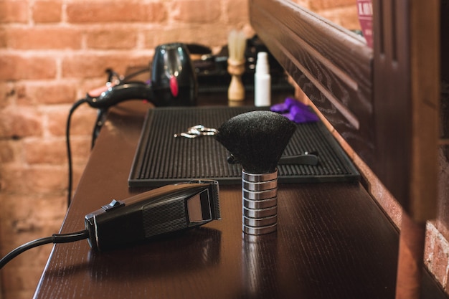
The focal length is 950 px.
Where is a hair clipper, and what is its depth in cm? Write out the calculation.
Position in the image: (153, 214)
Edge pixels: (89, 233), (218, 196)
Size in pixels = √((218 − 89)² + (233 − 196)²) = 134 px
True size ≈ 16.4 cm
Depth = focal length × true size ÷ size in pixels = 950 × 16.4 ÷ 134 = 116.3 cm
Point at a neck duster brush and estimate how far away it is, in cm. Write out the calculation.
Position in the image: (258, 163)
Edge pixels: (255, 112), (261, 234)
Size in pixels = √((261 − 255)² + (234 − 112)²) = 122 px
True size ≈ 14.4 cm
Depth = focal length × true size ÷ size in pixels = 950 × 14.4 ÷ 122 = 112.1 cm
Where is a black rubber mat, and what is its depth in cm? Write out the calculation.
Position in the image: (212, 156)
Edge pixels: (137, 148), (350, 160)
Size in pixels = √((350 − 137)² + (160 − 148)²) = 213 px
True size ≈ 32.2 cm
Depth = focal length × true size ÷ size in pixels = 950 × 32.2 ÷ 213 = 143.6 cm
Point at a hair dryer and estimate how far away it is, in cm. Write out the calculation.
Position in the image: (161, 82)
Edge pixels: (90, 105), (193, 69)
Size in pixels = √((193 − 90)² + (105 − 69)²) = 109 px
True size ≈ 20.3 cm
Depth = focal length × true size ÷ size in pixels = 950 × 20.3 ÷ 109 = 176.9 cm
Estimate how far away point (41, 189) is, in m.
2.379
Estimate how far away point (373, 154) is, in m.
0.975
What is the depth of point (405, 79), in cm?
89.8
